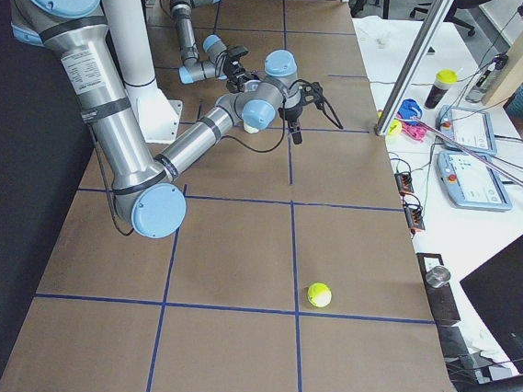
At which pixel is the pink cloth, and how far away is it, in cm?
(418, 132), 157.2 cm
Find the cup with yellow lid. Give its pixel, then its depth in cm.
(444, 78), 156.0 cm
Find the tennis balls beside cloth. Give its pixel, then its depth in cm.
(394, 128), 155.1 cm
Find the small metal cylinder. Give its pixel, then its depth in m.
(437, 277), 1.077 m
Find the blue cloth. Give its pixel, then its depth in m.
(410, 109), 1.677 m
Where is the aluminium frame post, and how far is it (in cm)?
(436, 19), 104.2 cm
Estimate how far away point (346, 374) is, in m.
0.912
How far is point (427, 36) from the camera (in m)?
1.085
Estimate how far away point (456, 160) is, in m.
1.468
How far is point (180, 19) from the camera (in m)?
1.513
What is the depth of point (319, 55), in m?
1.787
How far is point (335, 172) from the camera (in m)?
1.322
